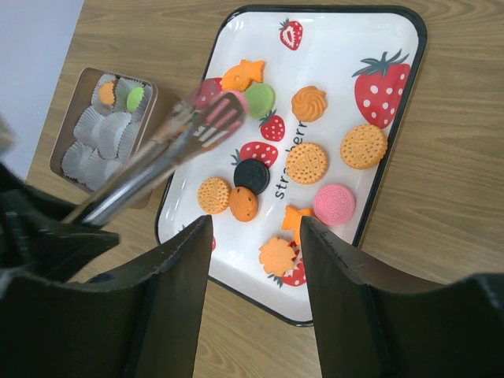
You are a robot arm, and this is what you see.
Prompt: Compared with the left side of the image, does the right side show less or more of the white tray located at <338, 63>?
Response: more

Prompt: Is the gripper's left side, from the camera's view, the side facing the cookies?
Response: no

